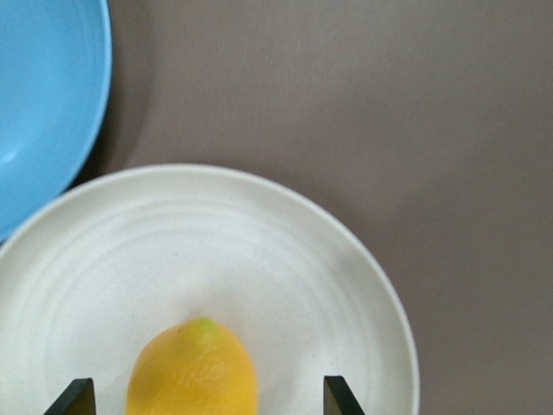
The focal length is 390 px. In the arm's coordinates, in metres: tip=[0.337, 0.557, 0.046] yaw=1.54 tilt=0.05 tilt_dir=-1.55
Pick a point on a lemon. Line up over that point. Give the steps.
Lemon: pixel (191, 400)
Spot straight below the gripper: (209, 382)
Error right in the image ≈ -0.008 m
Error up in the image ≈ -0.005 m
Image right, in the arm's axes = (cos(yaw), sin(yaw)) = (cos(1.54), sin(1.54)) = (0.031, 1.000)
Image up, in the arm's axes = (-sin(yaw), cos(yaw)) = (-1.000, 0.031)
Move = error right * image right + error up * image up = -0.008 * (0.031, 1.000) + (-0.005) * (-1.000, 0.031) = (0.005, -0.008) m
New position = tip + move = (0.337, 0.557) + (0.005, -0.008) = (0.342, 0.549) m
Distance to move = sqrt(0.005^2 + (-0.008)^2) = 0.009 m
Lined up to begin with (within 0.02 m)? 0.009 < 0.02, so yes
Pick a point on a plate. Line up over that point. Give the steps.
Plate: pixel (212, 241)
Spot straight below the gripper: (209, 382)
Error right in the image ≈ -0.002 m
Error up in the image ≈ 0.056 m
Image right, in the arm's axes = (cos(yaw), sin(yaw)) = (cos(1.54), sin(1.54)) = (0.031, 1.000)
Image up, in the arm's axes = (-sin(yaw), cos(yaw)) = (-1.000, 0.031)
Move = error right * image right + error up * image up = -0.002 * (0.031, 1.000) + 0.056 * (-1.000, 0.031) = (-0.056, 0.000) m
New position = tip + move = (0.337, 0.557) + (-0.056, 0.000) = (0.281, 0.557) m
Distance to move = sqrt((-0.056)^2 + 0.000^2) = 0.056 m
Lined up to begin with (within 0.02 m)? 0.056 >= 0.02, so no
